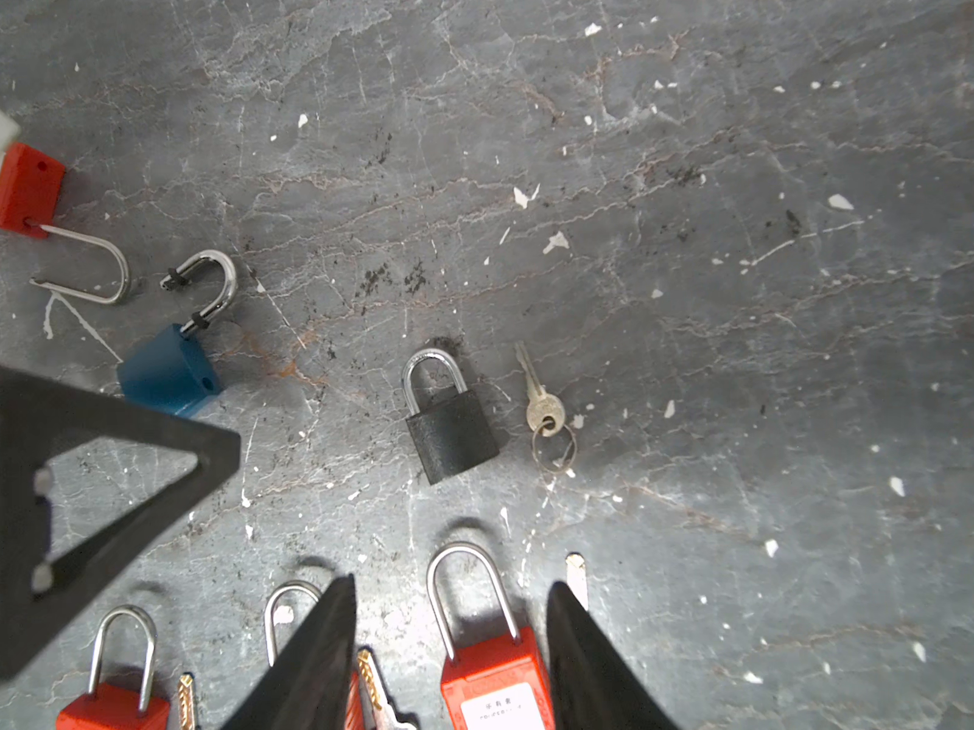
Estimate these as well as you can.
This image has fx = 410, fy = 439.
Which image direction, right or left, takes a centred tool toward the blue padlock at (168,381)? Answer: Left
To bring the blue padlock at (168,381) horizontally closer to the red plastic-bodied padlock at (494,682), is moving it rightward in the image the wrong way? Answer: No
